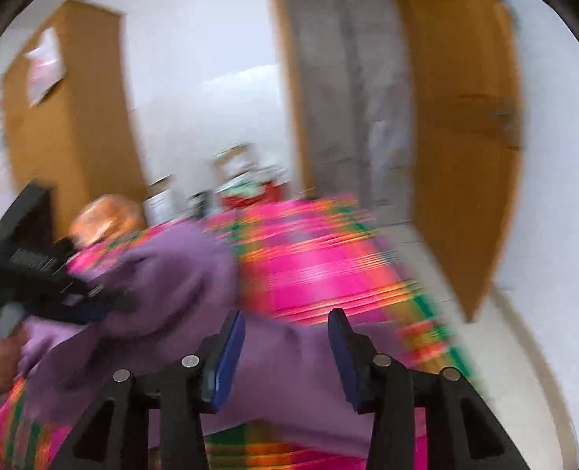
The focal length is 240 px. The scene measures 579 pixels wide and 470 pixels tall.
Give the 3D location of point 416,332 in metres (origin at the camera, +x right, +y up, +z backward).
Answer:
(0.119, -0.089, -0.187)

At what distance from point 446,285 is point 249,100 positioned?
1.493 m

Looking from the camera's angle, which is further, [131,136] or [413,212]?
[413,212]

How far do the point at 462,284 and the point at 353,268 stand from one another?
3.455 ft

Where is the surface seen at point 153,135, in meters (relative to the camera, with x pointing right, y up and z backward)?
(-0.838, 0.634, -1.222)

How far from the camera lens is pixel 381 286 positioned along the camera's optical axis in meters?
0.252

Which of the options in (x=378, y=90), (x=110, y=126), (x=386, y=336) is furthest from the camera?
(x=378, y=90)

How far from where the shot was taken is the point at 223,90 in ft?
3.688

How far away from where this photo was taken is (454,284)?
103.8 centimetres

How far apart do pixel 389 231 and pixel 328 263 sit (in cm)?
157.9

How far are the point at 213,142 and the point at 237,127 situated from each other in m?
0.168

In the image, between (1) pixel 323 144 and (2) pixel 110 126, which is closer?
(2) pixel 110 126

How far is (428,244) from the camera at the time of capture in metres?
1.402

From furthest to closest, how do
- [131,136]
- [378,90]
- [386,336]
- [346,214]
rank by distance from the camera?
[378,90]
[131,136]
[346,214]
[386,336]

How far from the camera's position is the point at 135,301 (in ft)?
0.514

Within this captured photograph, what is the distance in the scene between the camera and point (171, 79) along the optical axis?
106.3 cm

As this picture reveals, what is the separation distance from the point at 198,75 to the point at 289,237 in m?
1.256

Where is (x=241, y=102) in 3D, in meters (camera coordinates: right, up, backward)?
(-0.263, 0.738, -1.161)

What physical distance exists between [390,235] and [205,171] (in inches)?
52.84

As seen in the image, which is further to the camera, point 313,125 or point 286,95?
point 313,125

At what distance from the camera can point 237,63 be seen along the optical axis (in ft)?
3.430

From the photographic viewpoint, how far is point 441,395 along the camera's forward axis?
51mm

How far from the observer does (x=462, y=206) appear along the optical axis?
93.1cm
